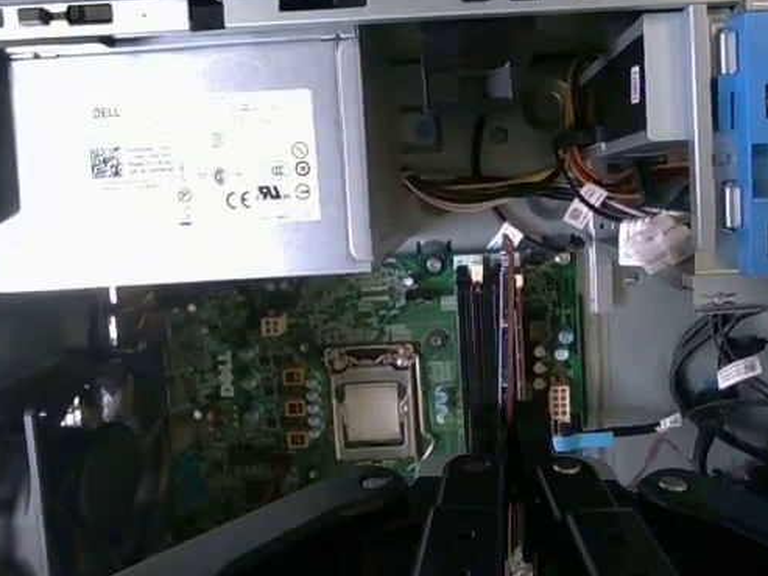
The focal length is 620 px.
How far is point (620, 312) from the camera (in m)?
0.37
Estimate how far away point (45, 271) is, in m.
0.20
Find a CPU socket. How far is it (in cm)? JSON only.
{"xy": [376, 380], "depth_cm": 35.0}
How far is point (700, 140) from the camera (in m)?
0.20
